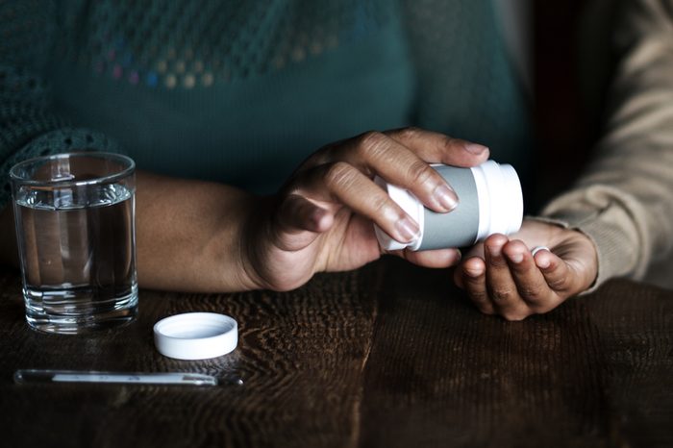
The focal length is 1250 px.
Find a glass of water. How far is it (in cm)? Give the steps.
Pixel: (77, 240)
Opposite edges: (71, 154), (83, 331)
Apparent size = sqrt((83 - 71)^2 + (331 - 154)^2) = 177 px
True size ≈ 9.6 cm
Depth = focal length * true size / apparent size = 1250 * 9.6 / 177 = 67.8 cm
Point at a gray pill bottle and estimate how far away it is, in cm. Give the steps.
Pixel: (472, 209)
Opposite edges: (376, 234), (520, 191)
Apparent size = sqrt((520 - 376)^2 + (234 - 191)^2) = 150 px
True size ≈ 8.0 cm
Depth = focal length * true size / apparent size = 1250 * 8.0 / 150 = 66.7 cm
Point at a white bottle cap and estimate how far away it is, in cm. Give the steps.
Pixel: (196, 336)
Opposite edges: (154, 337), (237, 334)
Apparent size = sqrt((237 - 154)^2 + (337 - 334)^2) = 83 px
True size ≈ 4.4 cm
Depth = focal length * true size / apparent size = 1250 * 4.4 / 83 = 66.3 cm
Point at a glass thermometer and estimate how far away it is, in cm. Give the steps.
Pixel: (114, 377)
Opposite edges: (14, 375), (241, 383)
Apparent size = sqrt((241 - 14)^2 + (383 - 375)^2) = 227 px
True size ≈ 11.2 cm
Depth = focal length * true size / apparent size = 1250 * 11.2 / 227 = 61.7 cm
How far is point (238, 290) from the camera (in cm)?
74.5
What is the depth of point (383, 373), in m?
0.625
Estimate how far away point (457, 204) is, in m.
0.655
